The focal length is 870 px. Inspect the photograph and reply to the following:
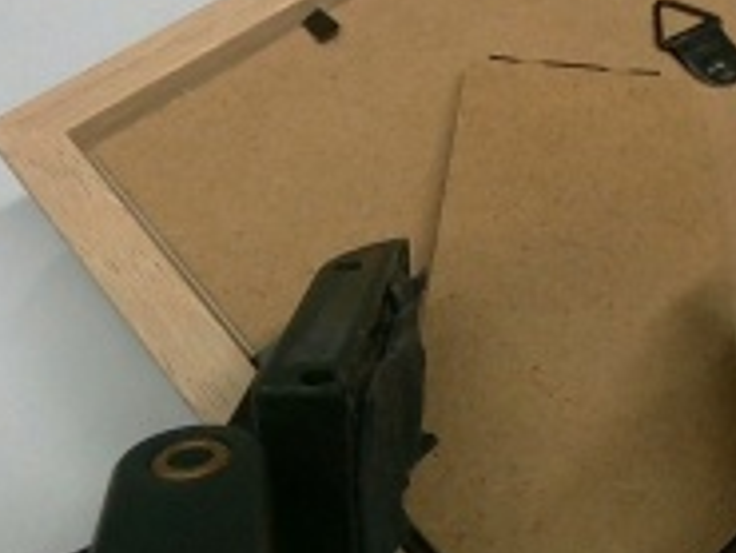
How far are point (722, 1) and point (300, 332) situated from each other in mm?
100

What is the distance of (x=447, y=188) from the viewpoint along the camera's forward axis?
12.3cm

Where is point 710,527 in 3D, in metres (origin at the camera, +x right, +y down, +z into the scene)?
(0.037, 0.027, 0.088)

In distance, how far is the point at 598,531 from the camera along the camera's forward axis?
98 mm

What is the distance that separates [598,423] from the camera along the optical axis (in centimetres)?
10.4

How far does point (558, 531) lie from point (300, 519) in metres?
0.039

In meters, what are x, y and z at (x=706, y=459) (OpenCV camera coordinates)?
(0.037, 0.020, 0.090)

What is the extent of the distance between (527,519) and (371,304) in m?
0.034

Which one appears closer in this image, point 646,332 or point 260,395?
point 260,395

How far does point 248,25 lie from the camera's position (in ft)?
0.464

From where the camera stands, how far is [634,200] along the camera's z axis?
11.9 cm

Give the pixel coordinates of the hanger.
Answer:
(702, 33)

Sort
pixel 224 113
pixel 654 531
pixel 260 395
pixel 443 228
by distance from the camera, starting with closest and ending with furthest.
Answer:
pixel 260 395
pixel 654 531
pixel 443 228
pixel 224 113

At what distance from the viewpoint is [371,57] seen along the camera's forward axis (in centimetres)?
13.9

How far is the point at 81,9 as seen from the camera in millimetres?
191

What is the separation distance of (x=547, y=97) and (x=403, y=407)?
0.064 metres

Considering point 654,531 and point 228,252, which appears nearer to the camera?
point 654,531

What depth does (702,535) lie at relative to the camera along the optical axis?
8.8cm
